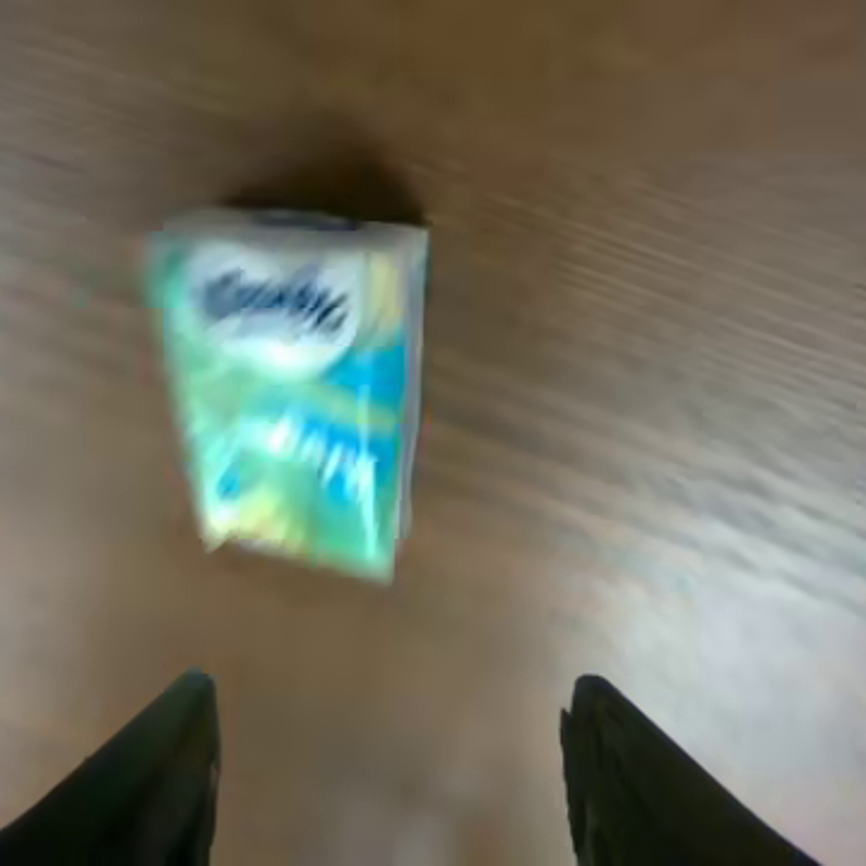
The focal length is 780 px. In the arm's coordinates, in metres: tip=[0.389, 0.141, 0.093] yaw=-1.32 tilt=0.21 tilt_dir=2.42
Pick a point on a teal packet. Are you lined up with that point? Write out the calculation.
Teal packet: pixel (285, 287)
Spot straight below the gripper: (465, 360)
Gap right in the picture: about -0.031 m
Gap up in the picture: about 0.028 m
Picture right, in the arm's axes = (cos(yaw), sin(yaw)) = (cos(-1.32), sin(-1.32)) = (0.248, -0.969)
Picture up, in the arm's axes = (-sin(yaw), cos(yaw)) = (0.969, 0.248)
Move = gap right * picture right + gap up * picture up = -0.031 * (0.248, -0.969) + 0.028 * (0.969, 0.248) = (0.019, 0.037) m
Target = tip + move = (0.389, 0.141) + (0.019, 0.037) = (0.408, 0.178) m
Distance to move = sqrt(0.019^2 + 0.037^2) = 0.042 m
Lined up (within 0.02 m)? 0.042 >= 0.02, so no
